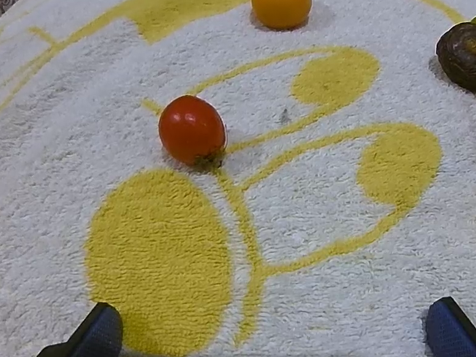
Question: What's the actual width across the red tomato seen at (x=192, y=129)?
Answer: It measures about 2.4cm.

Question: Report the depth value at the red tomato seen at (x=192, y=129).
Answer: 13.5cm from the camera.

